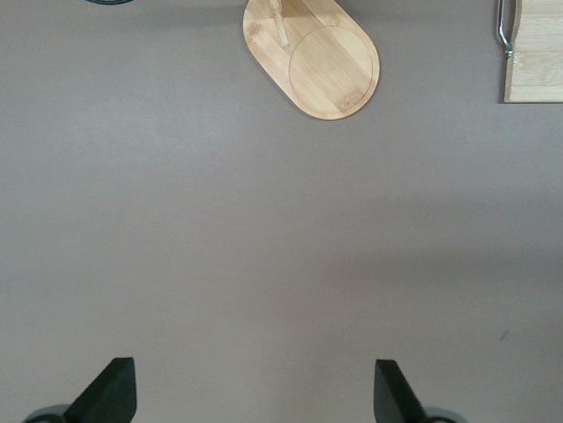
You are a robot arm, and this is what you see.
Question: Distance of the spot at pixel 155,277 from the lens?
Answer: 0.642 meters.

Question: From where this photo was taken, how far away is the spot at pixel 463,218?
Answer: 0.616 meters.

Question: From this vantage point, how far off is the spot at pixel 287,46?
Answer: 0.545 meters.

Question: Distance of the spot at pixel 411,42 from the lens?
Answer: 0.586 meters.

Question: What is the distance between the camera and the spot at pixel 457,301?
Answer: 0.632 meters.

